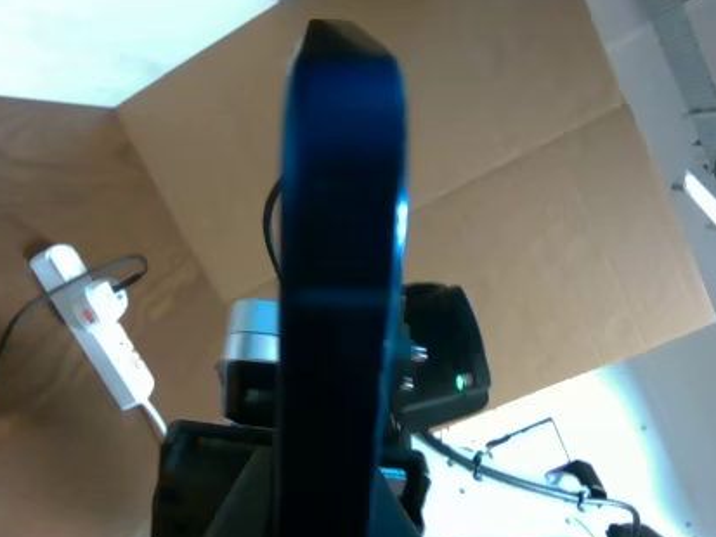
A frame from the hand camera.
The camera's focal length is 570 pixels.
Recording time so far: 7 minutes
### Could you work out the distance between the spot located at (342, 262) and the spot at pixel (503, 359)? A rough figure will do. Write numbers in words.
One thousand thirty-six millimetres

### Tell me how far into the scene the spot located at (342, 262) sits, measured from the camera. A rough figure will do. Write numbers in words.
Fifty-four millimetres

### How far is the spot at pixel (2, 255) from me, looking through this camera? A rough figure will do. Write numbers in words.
Five hundred seventy-six millimetres

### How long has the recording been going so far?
7 minutes

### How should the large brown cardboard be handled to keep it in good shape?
Hold it gently by its edges and avoid bending or crushing it.

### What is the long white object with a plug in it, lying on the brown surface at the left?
A power strip

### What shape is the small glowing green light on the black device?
Round

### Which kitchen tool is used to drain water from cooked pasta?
A colander

